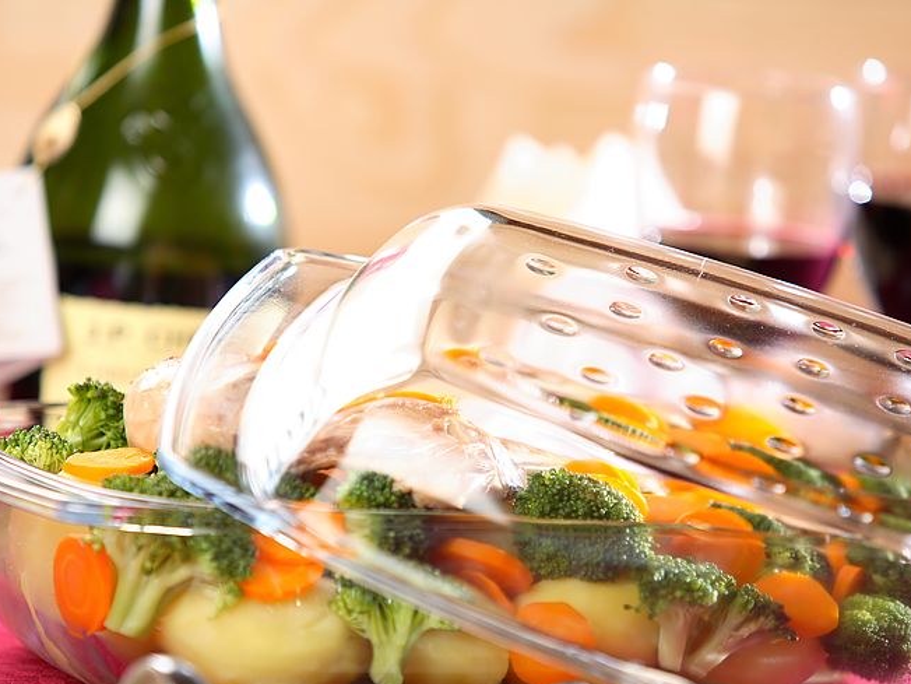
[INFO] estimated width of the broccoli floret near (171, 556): 1.7 inches
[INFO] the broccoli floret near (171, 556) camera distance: 25.9 inches
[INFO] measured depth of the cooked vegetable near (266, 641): 25.9 inches
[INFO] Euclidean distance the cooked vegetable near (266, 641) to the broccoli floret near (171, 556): 1.4 inches
